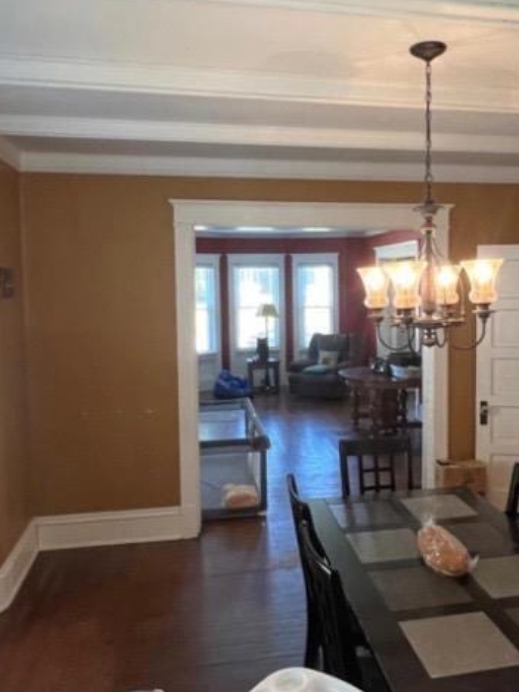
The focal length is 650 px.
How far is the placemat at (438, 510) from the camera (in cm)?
321.9
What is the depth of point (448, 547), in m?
2.52
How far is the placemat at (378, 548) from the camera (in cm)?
277.9
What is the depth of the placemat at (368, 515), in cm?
313.9
